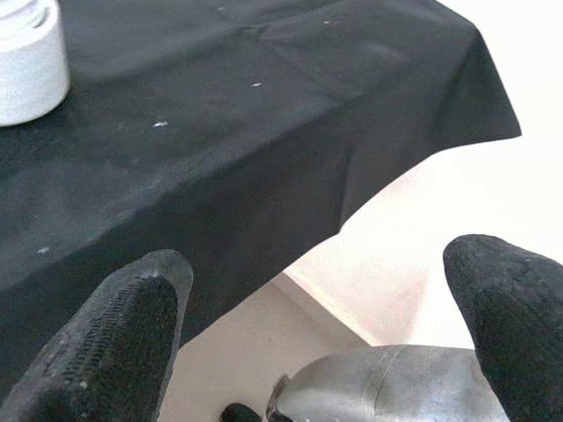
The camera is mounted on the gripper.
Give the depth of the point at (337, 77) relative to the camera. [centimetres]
25.9 cm
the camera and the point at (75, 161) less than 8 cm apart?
No
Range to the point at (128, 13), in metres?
0.245 m
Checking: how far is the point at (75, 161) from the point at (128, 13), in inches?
4.7 in
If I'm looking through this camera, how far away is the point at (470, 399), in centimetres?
26.9 cm
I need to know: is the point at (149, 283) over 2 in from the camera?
Yes
